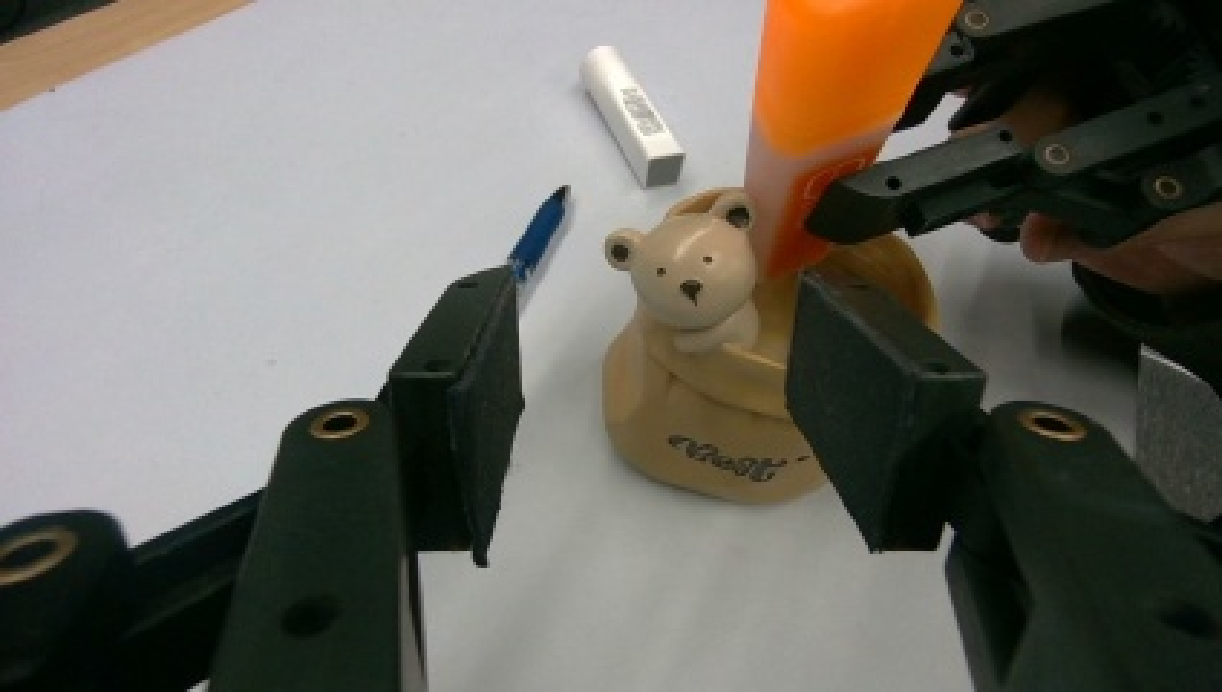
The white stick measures 2.4 cm across.
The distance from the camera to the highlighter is 11.0 cm.
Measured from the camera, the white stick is 30.0 cm away.
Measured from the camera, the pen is 26.4 cm away.
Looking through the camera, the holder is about 15.9 cm away.
